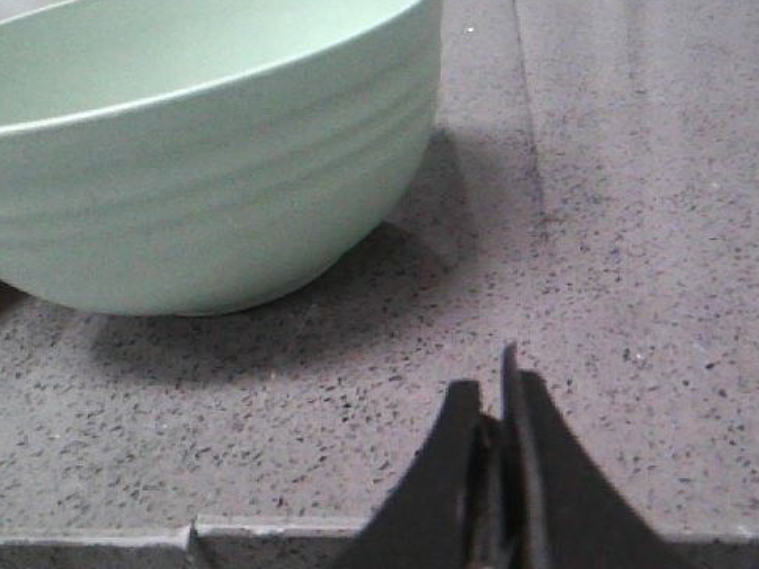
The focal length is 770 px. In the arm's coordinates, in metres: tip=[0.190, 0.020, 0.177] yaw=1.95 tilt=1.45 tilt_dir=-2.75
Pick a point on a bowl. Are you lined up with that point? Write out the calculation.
Bowl: pixel (206, 135)
Where the gripper would land if it went straight down: below the image
Error right in the image ≈ -0.072 m
Error up in the image ≈ 0.101 m
Image right, in the arm's axes = (cos(yaw), sin(yaw)) = (cos(1.95), sin(1.95)) = (-0.370, 0.929)
Image up, in the arm's axes = (-sin(yaw), cos(yaw)) = (-0.929, -0.370)
Move = error right × image right + error up × image up = -0.072 × (-0.370, 0.929) + 0.101 × (-0.929, -0.370) = (-0.067, -0.104) m
New position = tip + move = (0.190, 0.020) + (-0.067, -0.104) = (0.123, -0.084) m
Distance to move = √((-0.067)² + (-0.104)²) = 0.124 m
Lined up (within 0.02 m)? 0.124 ≥ 0.02, so no
